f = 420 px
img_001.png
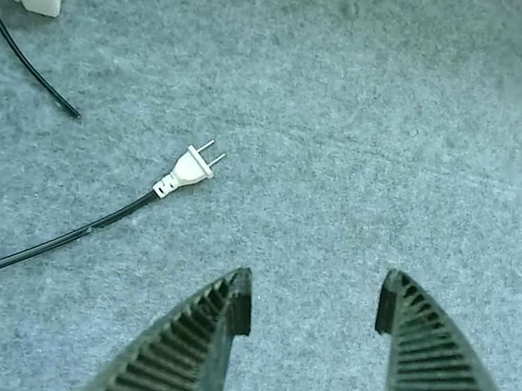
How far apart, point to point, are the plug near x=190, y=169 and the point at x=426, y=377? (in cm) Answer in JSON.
{"estimate_cm": 21.8}
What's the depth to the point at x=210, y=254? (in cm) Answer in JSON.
{"estimate_cm": 28.5}
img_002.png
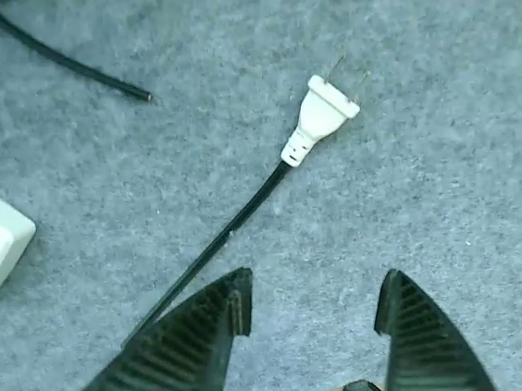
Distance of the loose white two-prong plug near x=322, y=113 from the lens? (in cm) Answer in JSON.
{"estimate_cm": 17.3}
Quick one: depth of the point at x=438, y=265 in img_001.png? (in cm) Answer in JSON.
{"estimate_cm": 32.6}
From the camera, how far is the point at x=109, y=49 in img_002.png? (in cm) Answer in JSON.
{"estimate_cm": 18.3}
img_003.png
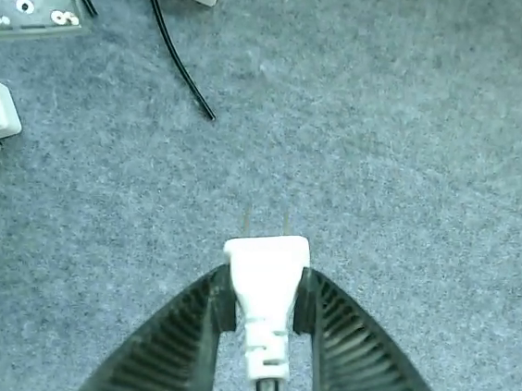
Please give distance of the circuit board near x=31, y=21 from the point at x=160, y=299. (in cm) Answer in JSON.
{"estimate_cm": 18.0}
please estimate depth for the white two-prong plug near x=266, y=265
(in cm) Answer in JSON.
{"estimate_cm": 12.2}
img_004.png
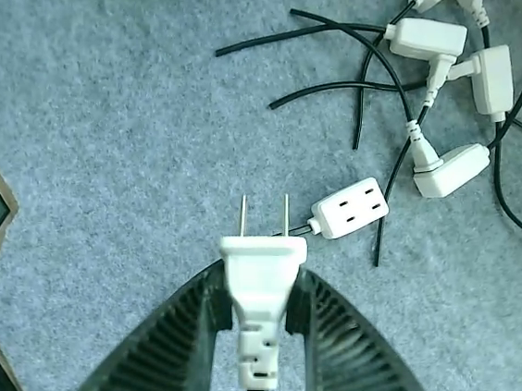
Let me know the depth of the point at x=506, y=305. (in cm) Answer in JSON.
{"estimate_cm": 32.6}
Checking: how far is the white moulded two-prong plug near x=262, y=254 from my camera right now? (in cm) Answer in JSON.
{"estimate_cm": 12.1}
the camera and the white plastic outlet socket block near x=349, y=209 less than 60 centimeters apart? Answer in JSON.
{"estimate": true}
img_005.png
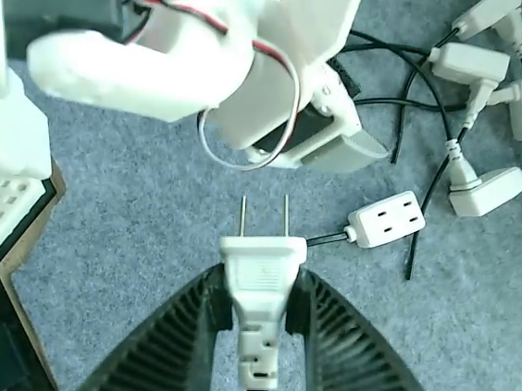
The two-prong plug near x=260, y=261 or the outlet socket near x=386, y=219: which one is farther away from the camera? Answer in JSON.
{"estimate": "outlet socket"}
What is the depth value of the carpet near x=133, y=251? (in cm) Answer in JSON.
{"estimate_cm": 27.4}
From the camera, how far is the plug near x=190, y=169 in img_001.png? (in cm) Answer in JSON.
{"estimate_cm": 27.8}
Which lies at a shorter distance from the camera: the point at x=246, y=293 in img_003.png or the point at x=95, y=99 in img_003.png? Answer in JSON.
{"estimate": "point at x=246, y=293 in img_003.png"}
